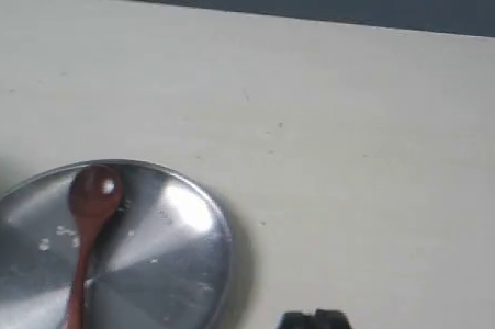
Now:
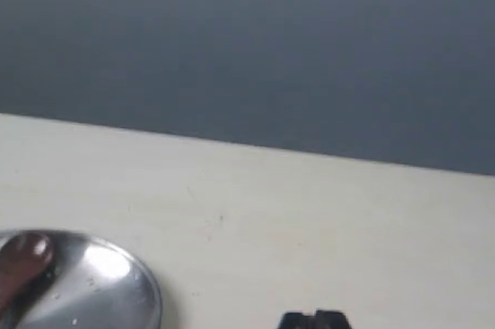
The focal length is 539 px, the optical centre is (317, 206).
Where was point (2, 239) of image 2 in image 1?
[69, 175]
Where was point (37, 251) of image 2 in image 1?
[106, 190]
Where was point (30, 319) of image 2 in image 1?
[112, 257]
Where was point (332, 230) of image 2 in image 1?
[394, 133]
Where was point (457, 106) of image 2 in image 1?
out of view
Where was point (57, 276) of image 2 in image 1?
[129, 209]
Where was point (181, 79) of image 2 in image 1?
out of view
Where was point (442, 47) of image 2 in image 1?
out of view
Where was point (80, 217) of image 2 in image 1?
[138, 131]
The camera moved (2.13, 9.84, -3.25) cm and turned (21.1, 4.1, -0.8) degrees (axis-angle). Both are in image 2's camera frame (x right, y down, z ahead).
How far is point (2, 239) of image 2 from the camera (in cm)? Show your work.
Same point in image 1: (69, 175)
Lens distortion: small
Corrected for the turn = (69, 175) rotated by (-21.1, -4.1, 0.8) degrees = (6, 378)
Disparity in y = 378 - 239 = 139 px
Pixels from centre = 378 - 206 = 172 px
Depth = (focal length * move down - pixels from centre * move ahead) / disparity = (539 * 9.84 - 172 * (-3.25)) / 139 = (5303.76 - (-559)) / 139 = 5862.76 / 139 = 42.2 cm
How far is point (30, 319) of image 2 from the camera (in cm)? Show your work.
Same point in image 1: (112, 257)
Lens distortion: small
Corrected for the turn = (112, 257) rotated by (-21.1, -4.1, 0.8) degrees = (37, 477)
Disparity in y = 477 - 319 = 158 px
Pixels from centre = 477 - 206 = 271 px
Depth = (focal length * move down - pixels from centre * move ahead) / disparity = (539 * 9.84 - 271 * (-3.25)) / 158 = (5303.76 - (-880.75)) / 158 = 6184.51 / 158 = 39.1 cm
